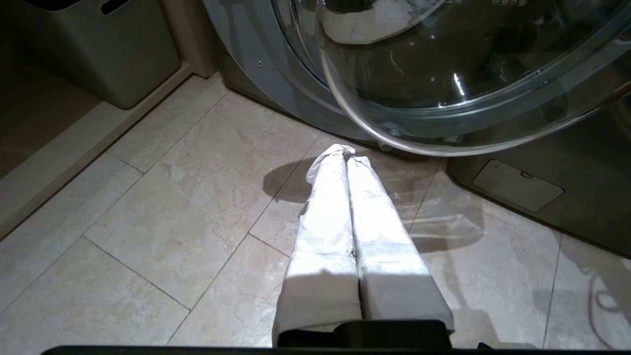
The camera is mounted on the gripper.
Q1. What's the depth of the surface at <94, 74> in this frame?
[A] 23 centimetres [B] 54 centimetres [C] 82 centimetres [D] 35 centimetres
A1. [C]

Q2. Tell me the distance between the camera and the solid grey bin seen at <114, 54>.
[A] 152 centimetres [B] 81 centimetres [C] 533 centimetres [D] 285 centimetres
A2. [B]

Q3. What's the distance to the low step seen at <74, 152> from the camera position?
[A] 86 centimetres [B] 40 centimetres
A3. [A]

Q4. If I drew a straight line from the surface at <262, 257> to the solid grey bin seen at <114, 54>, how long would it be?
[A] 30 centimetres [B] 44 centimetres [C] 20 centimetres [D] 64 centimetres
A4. [D]

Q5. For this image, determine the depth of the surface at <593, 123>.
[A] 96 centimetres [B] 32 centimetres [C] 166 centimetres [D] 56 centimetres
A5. [D]

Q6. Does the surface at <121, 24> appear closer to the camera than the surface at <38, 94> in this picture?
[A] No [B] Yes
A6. [B]

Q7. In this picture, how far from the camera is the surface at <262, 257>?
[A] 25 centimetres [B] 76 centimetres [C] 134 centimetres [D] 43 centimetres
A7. [B]

